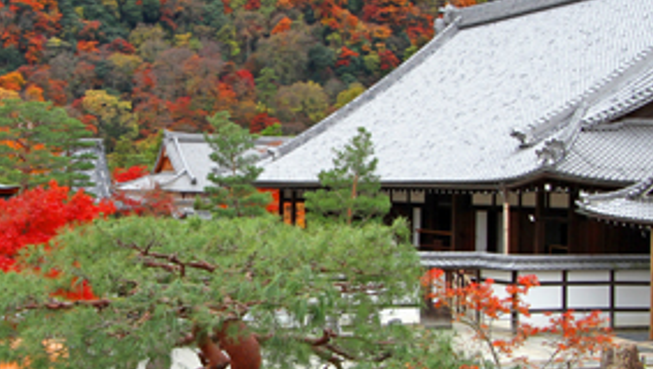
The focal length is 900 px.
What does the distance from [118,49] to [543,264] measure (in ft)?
146

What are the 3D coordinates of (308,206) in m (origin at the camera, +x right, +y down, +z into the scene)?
(-0.38, 0.44, 18.44)

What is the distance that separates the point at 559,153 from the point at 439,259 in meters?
3.15

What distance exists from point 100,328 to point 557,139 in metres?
12.4

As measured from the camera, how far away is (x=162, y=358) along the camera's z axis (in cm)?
557

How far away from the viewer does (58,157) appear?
30.6m

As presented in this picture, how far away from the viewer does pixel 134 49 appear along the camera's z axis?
56598 millimetres

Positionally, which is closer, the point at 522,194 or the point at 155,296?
the point at 155,296

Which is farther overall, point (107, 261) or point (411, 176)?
point (411, 176)

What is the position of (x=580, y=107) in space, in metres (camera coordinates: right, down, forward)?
(5.02, -1.54, 17.77)

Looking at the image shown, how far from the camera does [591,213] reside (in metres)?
14.8

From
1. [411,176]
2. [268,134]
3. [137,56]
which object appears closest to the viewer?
[411,176]

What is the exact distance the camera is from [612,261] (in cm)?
1635

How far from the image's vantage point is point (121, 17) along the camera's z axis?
2364 inches

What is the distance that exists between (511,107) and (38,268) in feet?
54.3

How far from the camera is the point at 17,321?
5604mm

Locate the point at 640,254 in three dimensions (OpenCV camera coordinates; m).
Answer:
(5.90, 1.31, 17.09)

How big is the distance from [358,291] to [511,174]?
38.3 feet

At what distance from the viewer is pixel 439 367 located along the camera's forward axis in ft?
18.6

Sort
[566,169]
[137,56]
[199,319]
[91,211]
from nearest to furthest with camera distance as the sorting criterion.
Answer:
[199,319] < [91,211] < [566,169] < [137,56]

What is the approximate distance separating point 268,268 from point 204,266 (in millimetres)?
596

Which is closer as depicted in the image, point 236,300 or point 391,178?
point 236,300

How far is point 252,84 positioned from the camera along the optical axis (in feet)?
180
